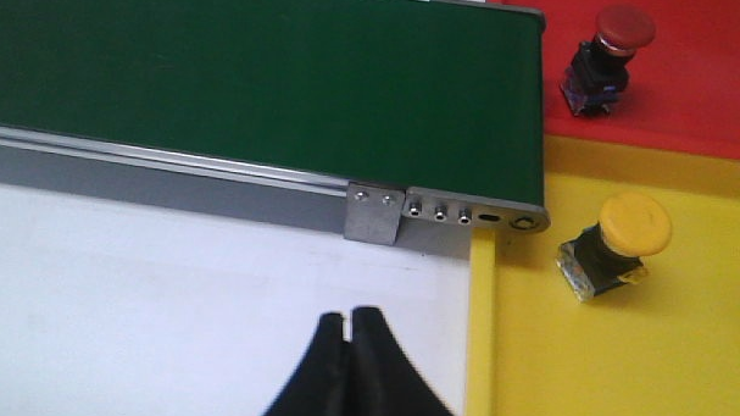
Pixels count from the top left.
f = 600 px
Toward which side of the image, left or right, must the yellow button move to be horizontally centred? left
For horizontal centring in the photo, must the yellow tray at (x=606, y=395) travel left or right? left
Does 100 millimeters of forward motion undershoot the yellow button, in terms of where the gripper's fingertips end up? Yes or no? yes
The yellow button remains still. In the picture, must the yellow tray at (x=606, y=395) travel down or up to get to it? up
